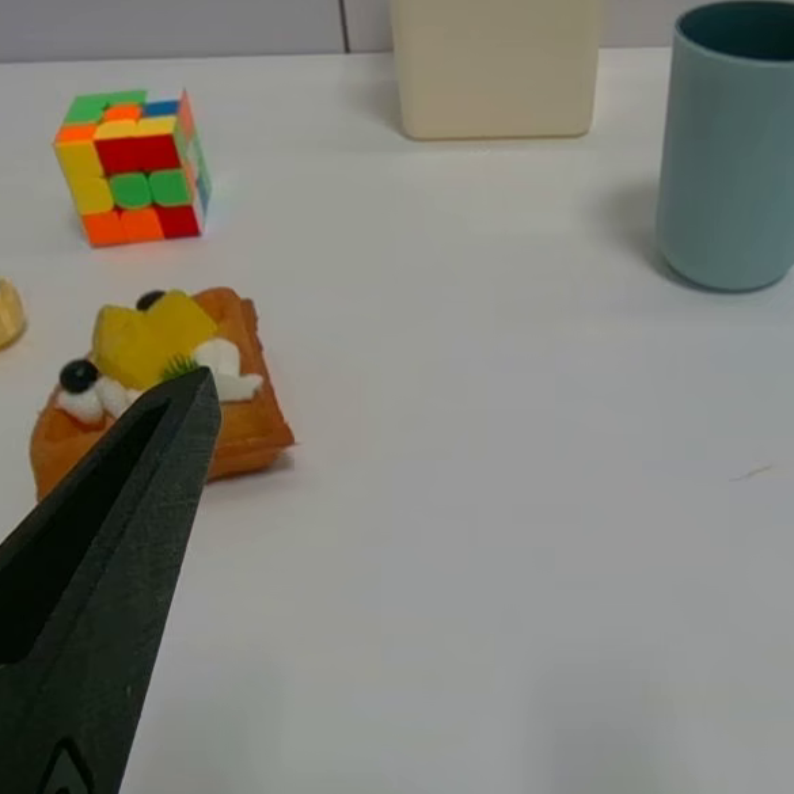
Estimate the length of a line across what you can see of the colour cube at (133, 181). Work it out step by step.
Real size ≈ 7.3 cm
Opposite edges: (124, 91), (140, 240)
Size in the image = √((140 − 124)² + (240 − 91)²) = 150 px
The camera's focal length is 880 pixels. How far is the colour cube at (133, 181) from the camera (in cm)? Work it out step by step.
Distance = focal length × real size ÷ size in the image = 880 × 7.3 ÷ 150 = 42.8 cm
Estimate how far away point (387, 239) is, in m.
0.44
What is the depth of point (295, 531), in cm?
30.2
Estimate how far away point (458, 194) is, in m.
0.47
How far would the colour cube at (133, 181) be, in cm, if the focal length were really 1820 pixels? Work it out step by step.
Distance = focal length × real size ÷ size in the image = 1820 × 7.3 ÷ 150 = 88.6 cm
